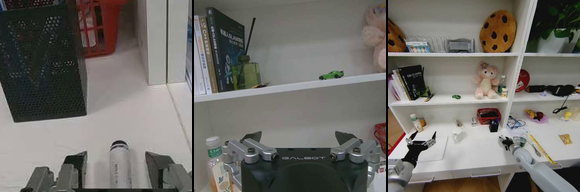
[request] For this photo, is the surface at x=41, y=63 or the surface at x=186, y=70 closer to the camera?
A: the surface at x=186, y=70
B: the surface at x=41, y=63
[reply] B: the surface at x=41, y=63
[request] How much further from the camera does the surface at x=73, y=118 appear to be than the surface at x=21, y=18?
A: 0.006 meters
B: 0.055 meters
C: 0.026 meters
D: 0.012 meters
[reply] B: 0.055 meters
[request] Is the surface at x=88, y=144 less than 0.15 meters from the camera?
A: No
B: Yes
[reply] A: No
